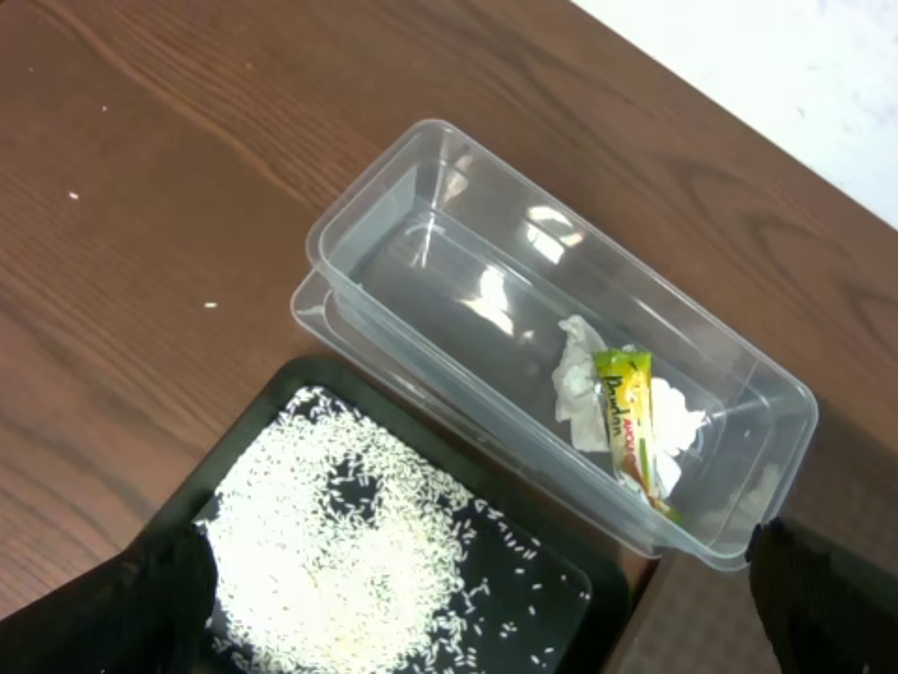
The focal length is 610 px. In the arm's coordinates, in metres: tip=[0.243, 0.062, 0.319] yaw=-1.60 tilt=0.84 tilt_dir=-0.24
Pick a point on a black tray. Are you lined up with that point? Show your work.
Black tray: pixel (567, 564)
Spot straight below the gripper: (358, 561)
Error right in the image ≈ 0.143 m
Error up in the image ≈ -0.001 m
Image right, in the arm's axes = (cos(yaw), sin(yaw)) = (cos(-1.60), sin(-1.60)) = (-0.029, -1.000)
Image up, in the arm's axes = (-sin(yaw), cos(yaw)) = (1.000, -0.029)
Move = error right × image right + error up × image up = 0.143 × (-0.029, -1.000) + (-0.001) × (1.000, -0.029) = (-0.005, -0.143) m
Goal = tip + move = (0.243, 0.062) + (-0.005, -0.143) = (0.238, -0.081) m
Length of the move = √((-0.005)² + (-0.143)²) = 0.143 m
Lined up (within 0.02 m)? 0.143 ≥ 0.02, so no
